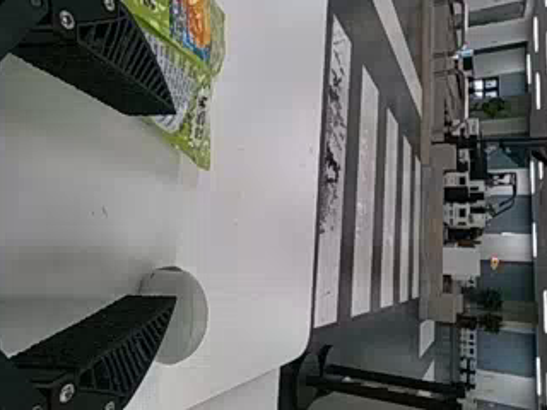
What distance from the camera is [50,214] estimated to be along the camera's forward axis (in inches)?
10.08

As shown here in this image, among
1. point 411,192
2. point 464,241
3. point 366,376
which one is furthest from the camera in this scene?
point 464,241

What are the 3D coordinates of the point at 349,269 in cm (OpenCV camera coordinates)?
(62.0, 52.0, 297.6)

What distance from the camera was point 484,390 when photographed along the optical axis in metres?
12.059

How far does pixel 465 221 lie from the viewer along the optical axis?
8252mm

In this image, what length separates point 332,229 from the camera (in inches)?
105.02

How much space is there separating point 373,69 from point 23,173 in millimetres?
3815

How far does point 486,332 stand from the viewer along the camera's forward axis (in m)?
12.466

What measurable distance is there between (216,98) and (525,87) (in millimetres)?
15467

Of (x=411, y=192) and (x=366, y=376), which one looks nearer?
(x=366, y=376)

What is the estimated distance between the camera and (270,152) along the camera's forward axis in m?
0.492

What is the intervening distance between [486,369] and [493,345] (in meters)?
0.849

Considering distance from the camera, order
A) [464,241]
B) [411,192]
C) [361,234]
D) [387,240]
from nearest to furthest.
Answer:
1. [361,234]
2. [387,240]
3. [411,192]
4. [464,241]

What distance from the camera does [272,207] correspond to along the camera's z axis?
494 mm

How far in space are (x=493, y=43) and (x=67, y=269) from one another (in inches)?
622.78

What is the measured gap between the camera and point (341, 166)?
9.316 feet

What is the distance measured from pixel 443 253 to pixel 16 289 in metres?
8.583

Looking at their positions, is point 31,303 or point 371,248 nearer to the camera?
point 31,303

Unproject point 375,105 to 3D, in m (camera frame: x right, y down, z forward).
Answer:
(1.038, -1.020, 3.699)

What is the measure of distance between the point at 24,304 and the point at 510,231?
49.877ft

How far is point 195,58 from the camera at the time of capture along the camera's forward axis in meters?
0.295

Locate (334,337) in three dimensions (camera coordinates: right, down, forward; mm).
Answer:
(448, 972, 2695)
